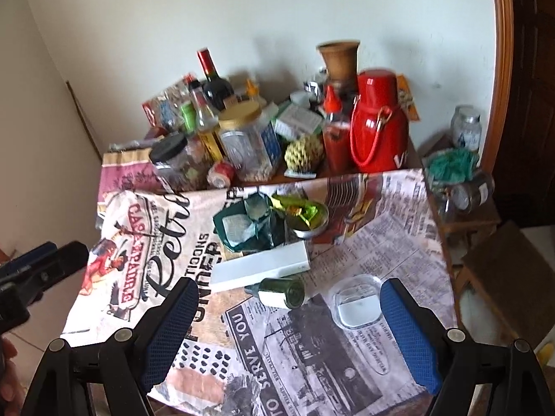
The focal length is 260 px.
How much is the width of the green bottle @ column 274, row 291? I need it in inches.
1.5 inches.

Let me know the depth of the green bottle @ column 274, row 291. I need it in inches.
12.4 inches.

Find the distance between the metal lid @ column 235, row 117 and the camera. I need it in inches.
18.3 inches.

